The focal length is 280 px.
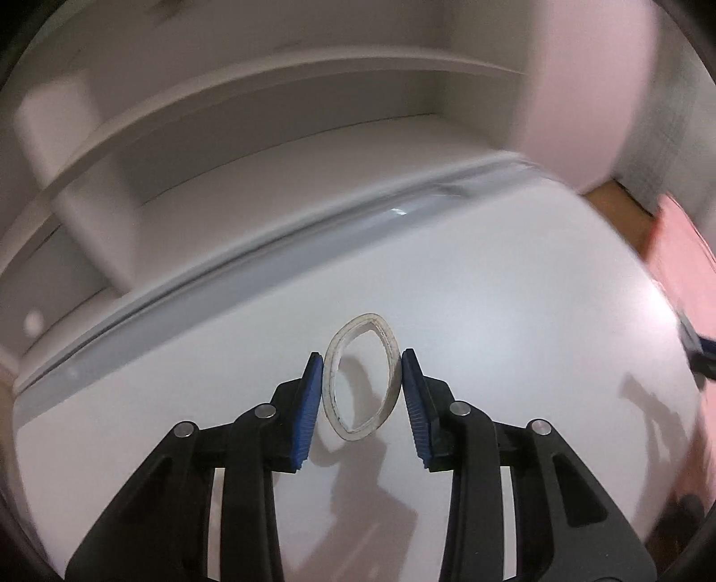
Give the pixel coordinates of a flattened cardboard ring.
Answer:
(363, 377)

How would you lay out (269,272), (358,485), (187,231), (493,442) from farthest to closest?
(187,231) > (269,272) > (358,485) > (493,442)

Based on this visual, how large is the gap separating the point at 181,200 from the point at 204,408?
23.2 cm

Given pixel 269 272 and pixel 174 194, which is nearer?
pixel 269 272

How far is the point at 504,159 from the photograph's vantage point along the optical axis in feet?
0.99

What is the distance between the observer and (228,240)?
21.2cm

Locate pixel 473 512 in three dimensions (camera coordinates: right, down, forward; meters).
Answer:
(0.024, 0.047, 0.040)

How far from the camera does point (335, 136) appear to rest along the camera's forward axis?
1.037 feet

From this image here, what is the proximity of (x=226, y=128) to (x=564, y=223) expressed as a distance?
0.40 metres

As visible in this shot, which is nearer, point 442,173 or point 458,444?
point 458,444

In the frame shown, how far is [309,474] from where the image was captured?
0.12 meters

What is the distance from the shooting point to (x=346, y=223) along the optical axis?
223 millimetres

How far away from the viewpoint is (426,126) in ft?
1.14

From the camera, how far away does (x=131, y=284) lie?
183mm

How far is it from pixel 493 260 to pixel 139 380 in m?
0.29

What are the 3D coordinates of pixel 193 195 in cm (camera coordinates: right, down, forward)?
(-18.5, -10.6, 25.3)

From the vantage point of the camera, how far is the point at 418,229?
0.22 m

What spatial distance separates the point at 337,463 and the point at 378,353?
6.9cm

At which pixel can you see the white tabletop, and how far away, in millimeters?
[515,314], 176 millimeters
